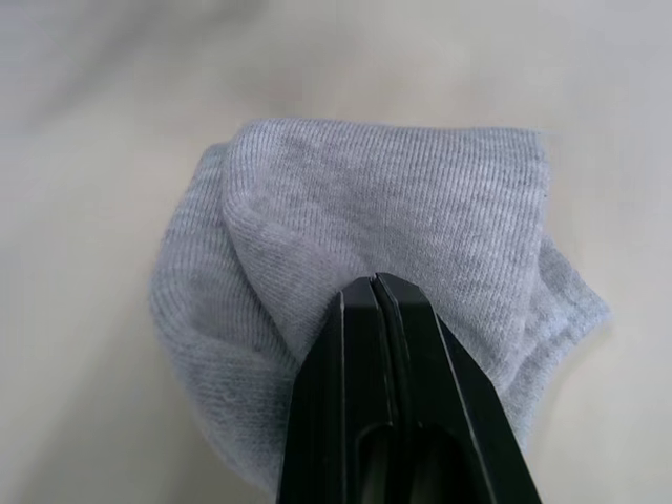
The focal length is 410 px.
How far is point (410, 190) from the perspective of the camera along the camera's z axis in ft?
0.331

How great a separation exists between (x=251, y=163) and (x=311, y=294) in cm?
3.7

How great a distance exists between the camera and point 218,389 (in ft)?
0.238

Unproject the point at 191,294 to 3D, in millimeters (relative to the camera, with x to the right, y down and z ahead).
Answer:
(-30, 9, 86)

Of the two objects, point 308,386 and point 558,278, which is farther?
point 558,278

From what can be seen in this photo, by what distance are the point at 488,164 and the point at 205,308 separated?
0.074 metres

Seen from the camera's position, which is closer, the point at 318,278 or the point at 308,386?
the point at 308,386

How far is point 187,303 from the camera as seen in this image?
0.084 m

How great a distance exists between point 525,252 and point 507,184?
0.056 feet

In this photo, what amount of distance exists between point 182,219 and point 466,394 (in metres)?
0.072

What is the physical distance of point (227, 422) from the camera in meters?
0.071

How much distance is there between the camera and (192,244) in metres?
0.093

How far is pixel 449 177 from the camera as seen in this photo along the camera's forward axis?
100mm

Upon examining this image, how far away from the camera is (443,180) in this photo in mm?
100

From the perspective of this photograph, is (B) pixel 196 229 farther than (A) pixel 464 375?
Yes

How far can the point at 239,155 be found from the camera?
4.02 inches

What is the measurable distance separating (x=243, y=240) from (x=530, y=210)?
66mm

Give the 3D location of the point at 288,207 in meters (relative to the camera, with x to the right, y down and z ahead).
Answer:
(-0.012, -0.010, 0.100)

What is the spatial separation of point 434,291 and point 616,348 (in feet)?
0.182

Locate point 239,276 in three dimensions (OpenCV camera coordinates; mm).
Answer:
(-22, 6, 93)

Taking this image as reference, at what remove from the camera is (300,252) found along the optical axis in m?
0.093
